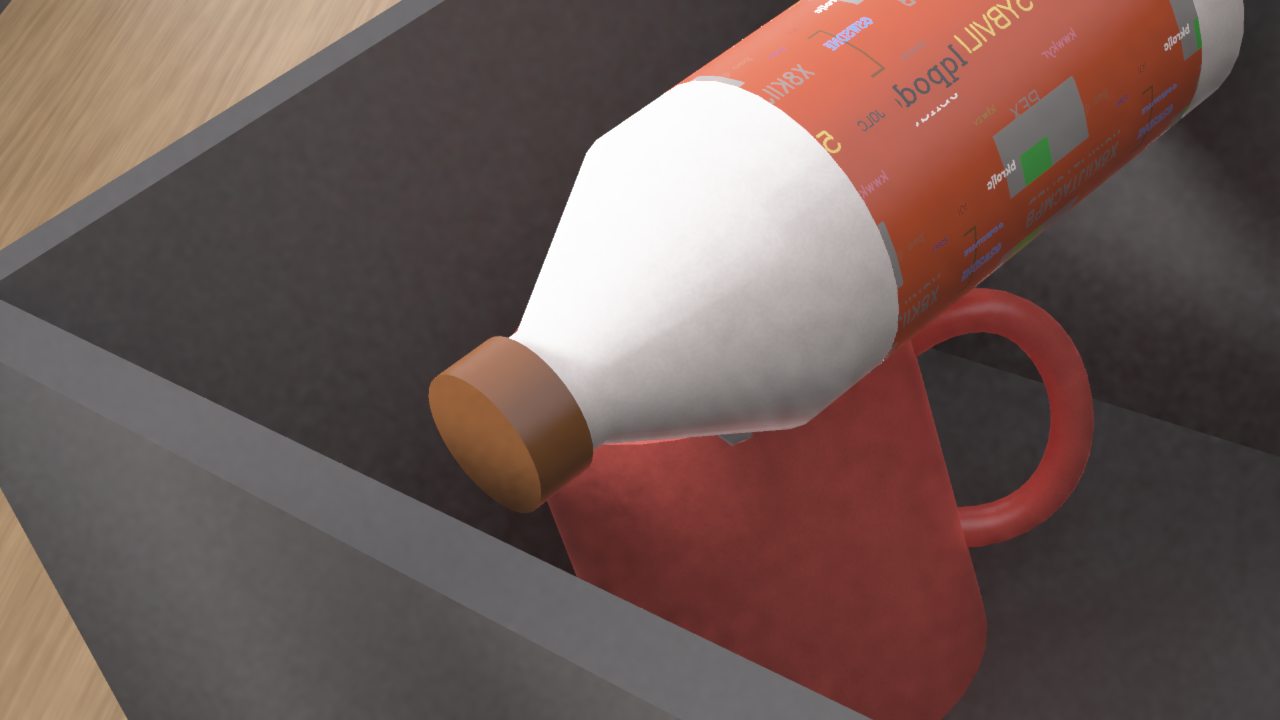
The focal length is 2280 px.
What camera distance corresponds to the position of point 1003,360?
2.078 feet

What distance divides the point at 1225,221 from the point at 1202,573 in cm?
8.4

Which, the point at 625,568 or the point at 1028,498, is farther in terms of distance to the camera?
the point at 1028,498

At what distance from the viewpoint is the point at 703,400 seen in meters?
0.418

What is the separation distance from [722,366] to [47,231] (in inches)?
6.33

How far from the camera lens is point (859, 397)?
483mm

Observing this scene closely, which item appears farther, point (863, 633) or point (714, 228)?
point (863, 633)

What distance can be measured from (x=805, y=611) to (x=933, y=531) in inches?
1.49

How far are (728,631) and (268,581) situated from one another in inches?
5.37

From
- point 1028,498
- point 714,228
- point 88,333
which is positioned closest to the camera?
point 714,228

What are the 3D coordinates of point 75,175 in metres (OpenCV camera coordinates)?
(-0.235, -0.077, 0.949)

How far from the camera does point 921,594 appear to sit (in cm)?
51.3

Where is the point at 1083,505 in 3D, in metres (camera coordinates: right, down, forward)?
(0.112, 0.037, 0.577)

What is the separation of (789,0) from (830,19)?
16.4 centimetres

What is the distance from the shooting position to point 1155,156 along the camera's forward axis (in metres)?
0.543

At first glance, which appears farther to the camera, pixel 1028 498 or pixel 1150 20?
pixel 1028 498

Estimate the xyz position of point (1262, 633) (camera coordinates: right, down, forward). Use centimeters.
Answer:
(14.2, 6.3, 52.1)

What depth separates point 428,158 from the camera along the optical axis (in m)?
0.536

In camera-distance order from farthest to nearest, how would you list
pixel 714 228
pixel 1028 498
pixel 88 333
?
pixel 1028 498 → pixel 88 333 → pixel 714 228

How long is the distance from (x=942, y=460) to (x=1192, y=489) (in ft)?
0.274

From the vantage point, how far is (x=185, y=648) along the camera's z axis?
460 mm

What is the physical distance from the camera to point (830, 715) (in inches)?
11.43

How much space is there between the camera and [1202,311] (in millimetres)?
562
